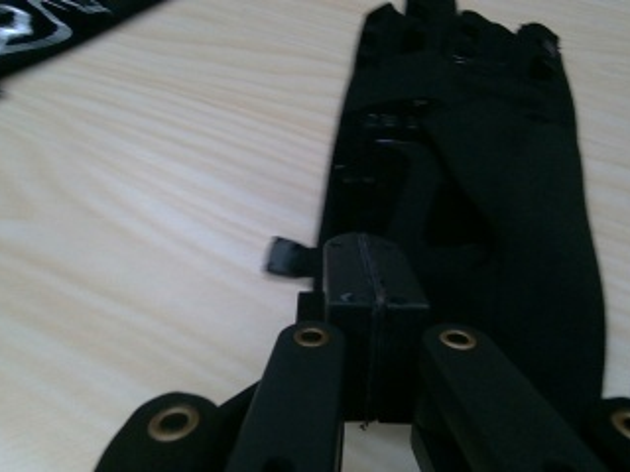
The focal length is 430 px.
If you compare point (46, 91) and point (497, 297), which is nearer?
point (497, 297)

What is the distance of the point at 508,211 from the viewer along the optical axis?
150mm

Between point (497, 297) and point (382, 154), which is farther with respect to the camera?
point (382, 154)

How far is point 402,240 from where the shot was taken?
0.460 ft

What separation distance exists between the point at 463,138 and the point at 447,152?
10 mm

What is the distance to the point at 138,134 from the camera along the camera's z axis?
18.8 centimetres

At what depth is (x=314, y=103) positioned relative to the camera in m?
0.196

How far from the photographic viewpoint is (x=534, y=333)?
0.115 m

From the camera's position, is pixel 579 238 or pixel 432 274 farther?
pixel 579 238

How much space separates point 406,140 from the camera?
17.0 cm

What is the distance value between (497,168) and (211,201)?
0.364 feet

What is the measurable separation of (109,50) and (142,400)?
0.174 metres

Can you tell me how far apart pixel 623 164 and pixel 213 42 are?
0.195 m

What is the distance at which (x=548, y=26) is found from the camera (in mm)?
215

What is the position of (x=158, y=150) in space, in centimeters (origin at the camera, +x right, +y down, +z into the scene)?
(-6.7, -3.7, 18.4)

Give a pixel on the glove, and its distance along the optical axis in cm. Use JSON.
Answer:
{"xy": [510, 197], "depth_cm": 15.4}

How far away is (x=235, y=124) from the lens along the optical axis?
19.0cm

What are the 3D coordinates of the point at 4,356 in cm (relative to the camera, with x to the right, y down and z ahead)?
(-10.3, 4.0, 14.1)
